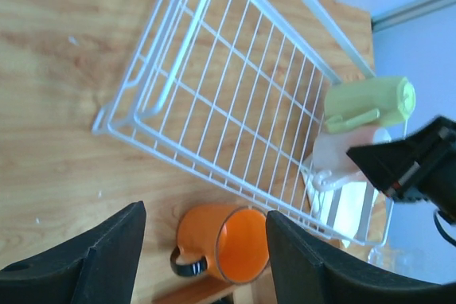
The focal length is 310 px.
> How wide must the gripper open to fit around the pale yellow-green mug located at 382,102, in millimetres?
69 mm
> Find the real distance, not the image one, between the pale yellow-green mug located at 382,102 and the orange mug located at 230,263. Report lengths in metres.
0.314 m
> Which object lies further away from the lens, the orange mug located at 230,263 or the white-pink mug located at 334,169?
The white-pink mug
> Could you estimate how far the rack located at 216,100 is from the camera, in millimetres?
432 mm
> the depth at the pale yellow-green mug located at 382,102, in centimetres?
44.2 cm
